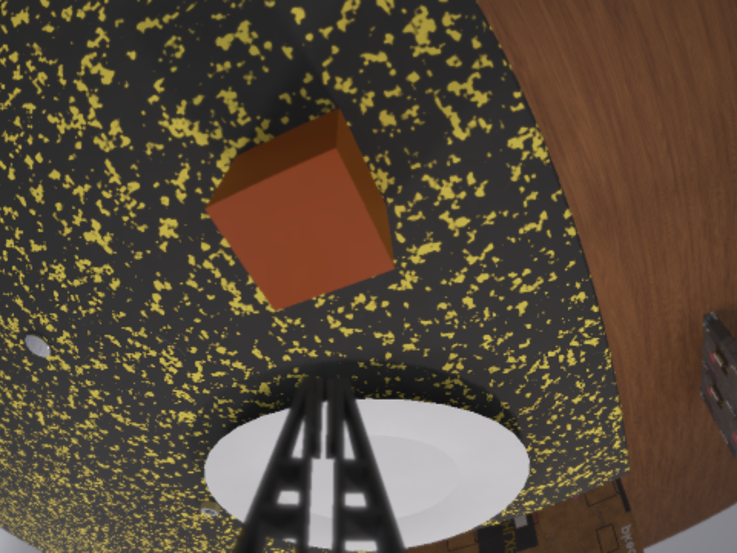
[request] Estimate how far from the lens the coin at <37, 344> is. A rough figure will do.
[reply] 10 in
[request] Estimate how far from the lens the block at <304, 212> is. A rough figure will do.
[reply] 6 in
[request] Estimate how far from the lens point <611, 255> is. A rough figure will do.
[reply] 51 in
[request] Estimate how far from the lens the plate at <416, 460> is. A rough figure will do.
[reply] 13 in
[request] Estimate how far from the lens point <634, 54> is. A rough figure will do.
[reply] 37 in
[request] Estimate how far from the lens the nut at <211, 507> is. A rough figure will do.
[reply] 14 in
